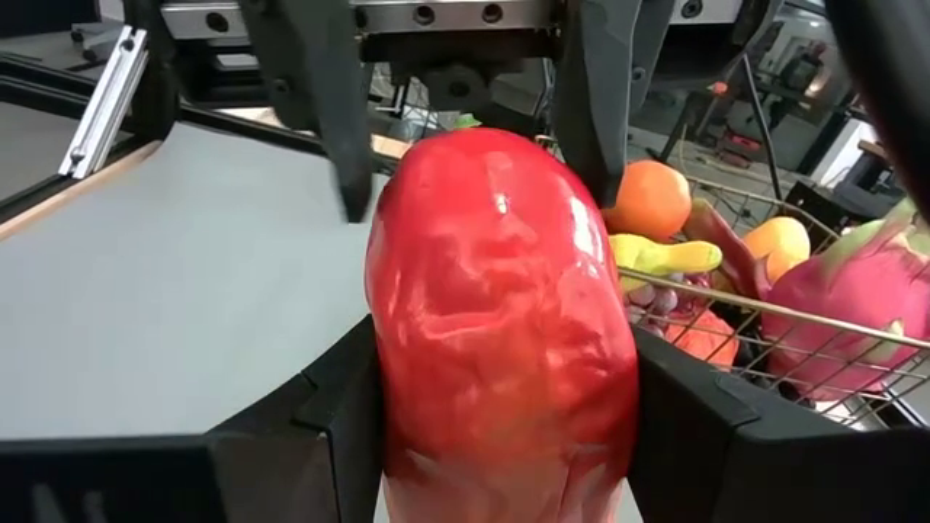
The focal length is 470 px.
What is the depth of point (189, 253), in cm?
34.7
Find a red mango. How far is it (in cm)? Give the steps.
Pixel: (509, 350)
Endpoints: (378, 341), (624, 316)
Apparent span = √((624 − 378)² + (341 − 316)²) = 247 px
Real span ≈ 4.3 cm
Depth = focal length × real span ÷ apparent span = 470 × 4.3 ÷ 247 = 8.2 cm
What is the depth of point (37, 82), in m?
0.479
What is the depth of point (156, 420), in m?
0.237
